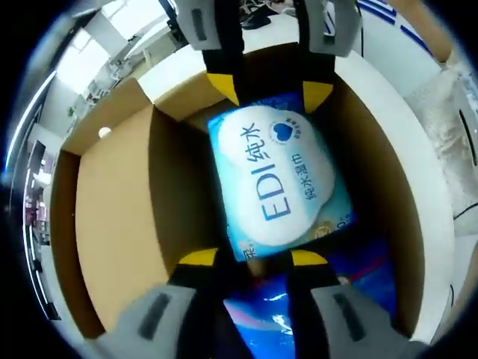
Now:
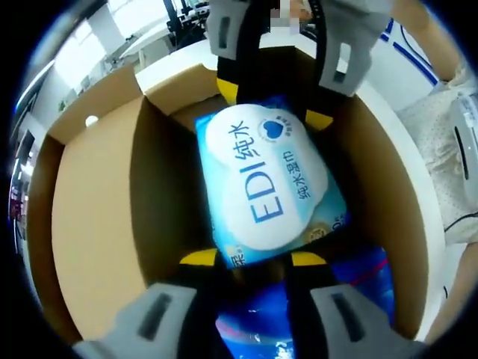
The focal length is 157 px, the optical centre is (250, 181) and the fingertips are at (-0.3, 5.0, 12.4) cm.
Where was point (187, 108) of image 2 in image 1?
[197, 113]
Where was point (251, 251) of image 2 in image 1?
[261, 246]
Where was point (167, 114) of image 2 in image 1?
[178, 121]
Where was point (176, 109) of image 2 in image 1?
[187, 115]
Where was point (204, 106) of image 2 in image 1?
[214, 109]
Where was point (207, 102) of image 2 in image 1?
[216, 106]
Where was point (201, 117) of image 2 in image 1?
[212, 118]
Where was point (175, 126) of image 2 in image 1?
[187, 130]
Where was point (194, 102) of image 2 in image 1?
[204, 107]
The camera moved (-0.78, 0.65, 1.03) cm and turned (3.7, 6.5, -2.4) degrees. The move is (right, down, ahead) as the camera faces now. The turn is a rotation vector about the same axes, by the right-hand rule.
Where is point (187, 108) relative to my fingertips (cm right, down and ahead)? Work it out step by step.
Same point in image 1: (197, 113)
Lens distortion: too large to triangulate
Depth by eye ≈ 13.4 cm
Right of the camera ≈ -6.3 cm
Down from the camera ≈ -7.3 cm
Offset = (right, down, depth) − fingertips = (-6.3, -7.3, 13.4) − (-0.3, 5.0, 12.4) = (-6.0, -12.3, 1.0) cm
If I closed now, would that point be between the fingertips? no
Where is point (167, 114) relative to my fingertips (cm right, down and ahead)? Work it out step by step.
Same point in image 1: (178, 121)
Lens distortion: too large to triangulate
Depth by eye ≈ 13.1 cm
Right of the camera ≈ -8.3 cm
Down from the camera ≈ -6.7 cm
Offset = (right, down, depth) − fingertips = (-8.3, -6.7, 13.1) − (-0.3, 5.0, 12.4) = (-8.0, -11.7, 0.7) cm
If I closed now, would that point be between the fingertips? no
